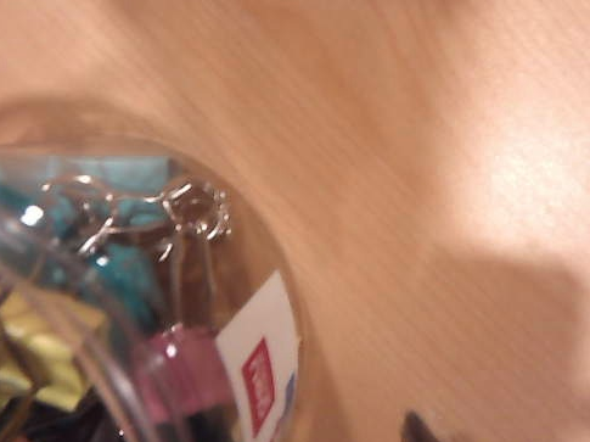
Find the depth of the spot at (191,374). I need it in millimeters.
~99 mm

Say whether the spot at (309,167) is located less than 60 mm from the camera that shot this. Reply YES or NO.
NO

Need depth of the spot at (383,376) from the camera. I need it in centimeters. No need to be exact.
~14 cm

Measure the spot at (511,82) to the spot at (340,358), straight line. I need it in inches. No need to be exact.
~3 in

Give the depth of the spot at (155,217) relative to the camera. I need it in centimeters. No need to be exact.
~12 cm

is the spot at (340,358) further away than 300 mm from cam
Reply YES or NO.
NO

